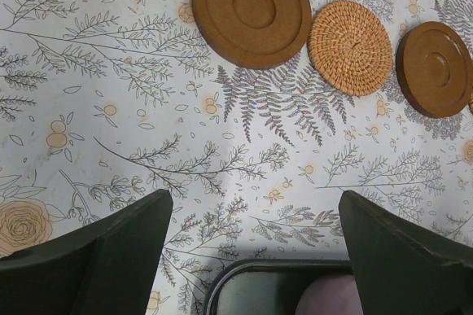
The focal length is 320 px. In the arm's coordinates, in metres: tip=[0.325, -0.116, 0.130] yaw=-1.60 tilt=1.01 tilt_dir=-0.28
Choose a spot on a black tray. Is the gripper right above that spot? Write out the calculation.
Black tray: pixel (254, 296)
Going straight down, the gripper lands at: (203, 192)
Error right in the picture ≈ 0.046 m
Error up in the picture ≈ -0.089 m
Picture right, in the arm's axes = (cos(yaw), sin(yaw)) = (cos(-1.60), sin(-1.60)) = (-0.029, -1.000)
Picture up, in the arm's axes = (-sin(yaw), cos(yaw)) = (1.000, -0.029)
Move = error right * picture right + error up * picture up = 0.046 * (-0.029, -1.000) + (-0.089) * (1.000, -0.029) = (-0.090, -0.043) m
Target = tip + move = (0.325, -0.116) + (-0.090, -0.043) = (0.235, -0.159) m
Length of the move = sqrt((-0.090)^2 + (-0.043)^2) = 0.100 m
Lined up (within 0.02 m)? 0.100 >= 0.02, so no
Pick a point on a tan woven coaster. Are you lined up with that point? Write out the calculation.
Tan woven coaster: pixel (350, 43)
Going straight down, the gripper lands at: (203, 192)
Error right in the picture ≈ 0.144 m
Error up in the picture ≈ 0.148 m
Picture right, in the arm's axes = (cos(yaw), sin(yaw)) = (cos(-1.60), sin(-1.60)) = (-0.029, -1.000)
Picture up, in the arm's axes = (-sin(yaw), cos(yaw)) = (1.000, -0.029)
Move = error right * picture right + error up * picture up = 0.144 * (-0.029, -1.000) + 0.148 * (1.000, -0.029) = (0.144, -0.148) m
Target = tip + move = (0.325, -0.116) + (0.144, -0.148) = (0.469, -0.264) m
Length of the move = sqrt(0.144^2 + (-0.148)^2) = 0.206 m
Lined up (within 0.02 m)? 0.206 >= 0.02, so no
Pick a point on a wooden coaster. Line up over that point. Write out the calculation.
Wooden coaster: pixel (252, 9)
Going straight down, the gripper lands at: (203, 192)
Error right in the picture ≈ 0.039 m
Error up in the picture ≈ 0.162 m
Picture right, in the arm's axes = (cos(yaw), sin(yaw)) = (cos(-1.60), sin(-1.60)) = (-0.029, -1.000)
Picture up, in the arm's axes = (-sin(yaw), cos(yaw)) = (1.000, -0.029)
Move = error right * picture right + error up * picture up = 0.039 * (-0.029, -1.000) + 0.162 * (1.000, -0.029) = (0.161, -0.044) m
Target = tip + move = (0.325, -0.116) + (0.161, -0.044) = (0.486, -0.160) m
Length of the move = sqrt(0.161^2 + (-0.044)^2) = 0.167 m
Lined up to begin with (within 0.02 m)? 0.167 >= 0.02, so no
